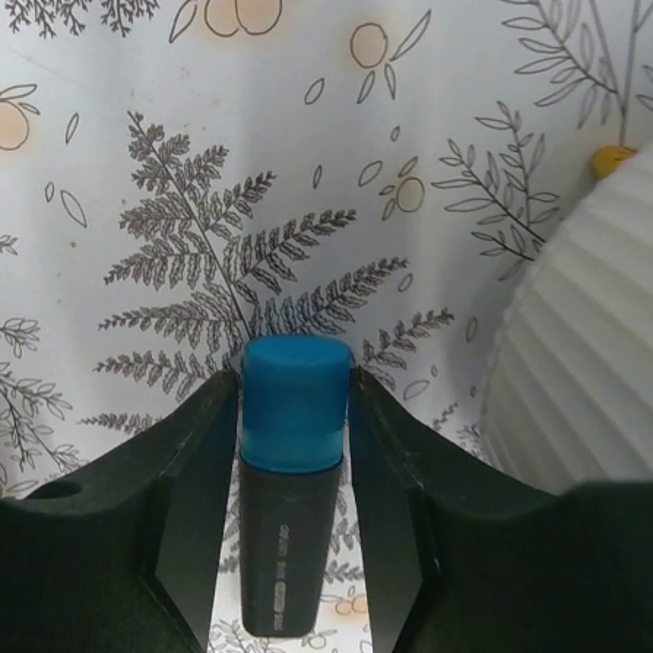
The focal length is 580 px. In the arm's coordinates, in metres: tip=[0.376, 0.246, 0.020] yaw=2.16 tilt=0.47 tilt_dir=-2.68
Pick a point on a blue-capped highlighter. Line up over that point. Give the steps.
Blue-capped highlighter: pixel (294, 374)
Where the gripper would land: (291, 382)
Gap right in the image ≈ 0.000 m
Gap up in the image ≈ 0.009 m
Image right, in the arm's axes = (cos(yaw), sin(yaw)) = (cos(2.16), sin(2.16)) = (-0.556, 0.831)
Image up, in the arm's axes = (-sin(yaw), cos(yaw)) = (-0.831, -0.556)
Move = gap right × image right + gap up × image up = 0.000 × (-0.556, 0.831) + 0.009 × (-0.831, -0.556) = (-0.007, -0.005) m
New position = tip + move = (0.376, 0.246) + (-0.007, -0.005) = (0.369, 0.241) m
Length of the move = √((-0.007)² + (-0.005)²) = 0.009 m
Lined up before moving (within 0.02 m)? 0.009 < 0.02, so yes
